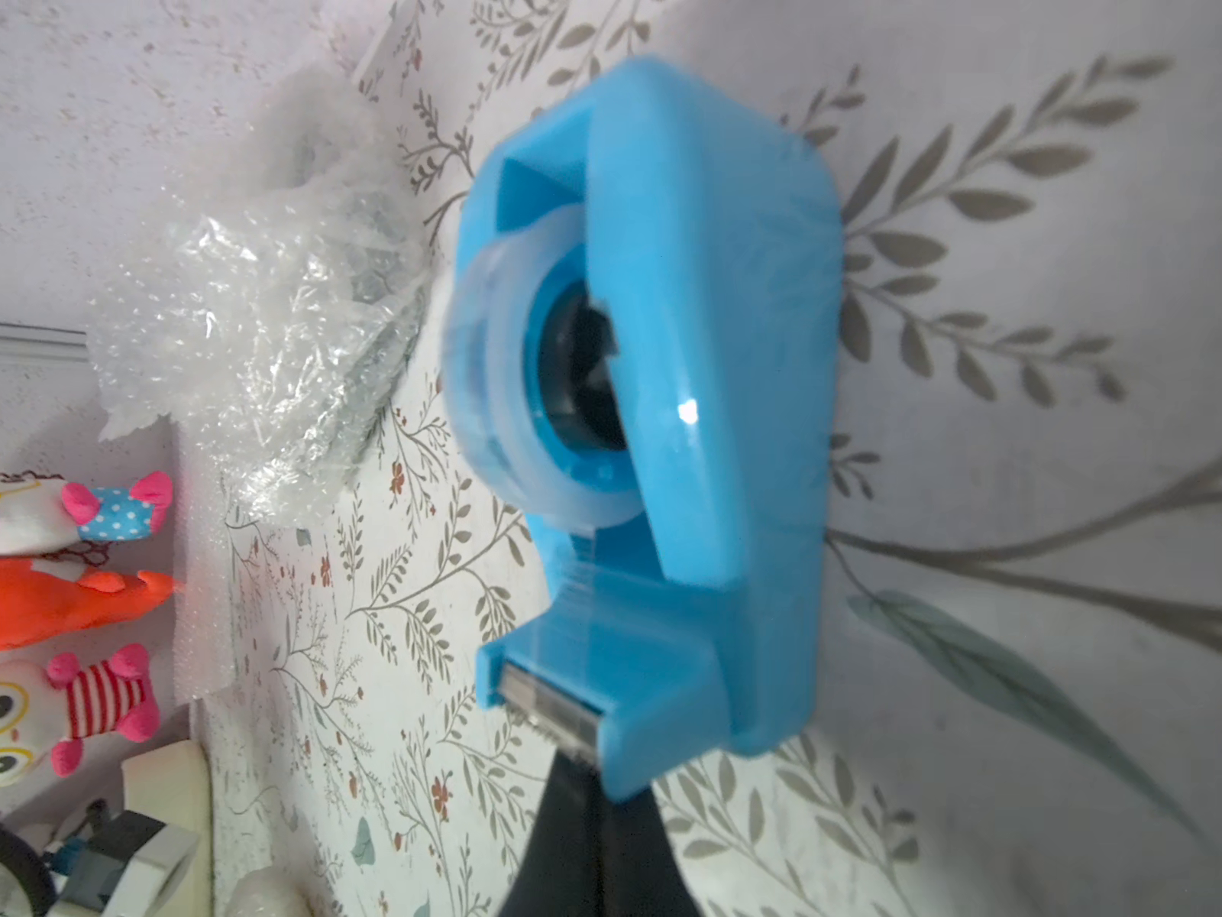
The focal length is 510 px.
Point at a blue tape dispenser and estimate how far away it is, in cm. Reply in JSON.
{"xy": [680, 397], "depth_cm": 6.4}
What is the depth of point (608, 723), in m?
0.070
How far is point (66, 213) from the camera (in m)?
0.432
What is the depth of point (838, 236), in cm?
8.5
